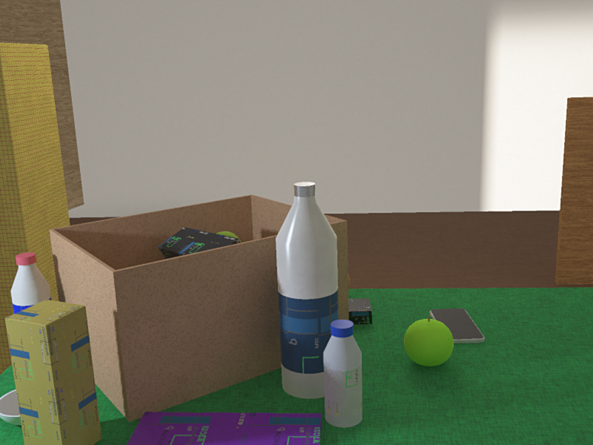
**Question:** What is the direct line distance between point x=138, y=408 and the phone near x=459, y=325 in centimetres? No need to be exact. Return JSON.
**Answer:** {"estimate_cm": 58}

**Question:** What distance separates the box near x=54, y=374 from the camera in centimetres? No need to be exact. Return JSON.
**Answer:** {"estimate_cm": 77}

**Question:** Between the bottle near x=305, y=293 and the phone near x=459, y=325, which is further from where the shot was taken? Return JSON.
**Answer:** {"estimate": "phone"}

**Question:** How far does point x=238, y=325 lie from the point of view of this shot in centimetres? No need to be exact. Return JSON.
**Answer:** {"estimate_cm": 98}

